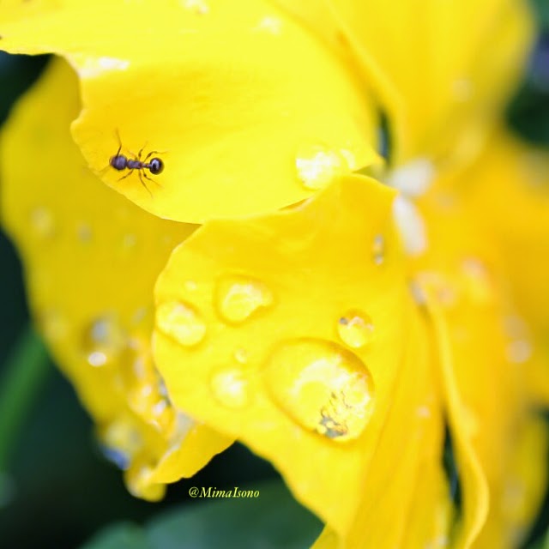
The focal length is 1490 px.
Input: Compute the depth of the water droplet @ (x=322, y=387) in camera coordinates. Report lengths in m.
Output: ~0.078m
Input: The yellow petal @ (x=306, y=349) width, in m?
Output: ~0.013m
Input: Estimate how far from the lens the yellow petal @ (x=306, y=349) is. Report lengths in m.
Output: ~0.079m
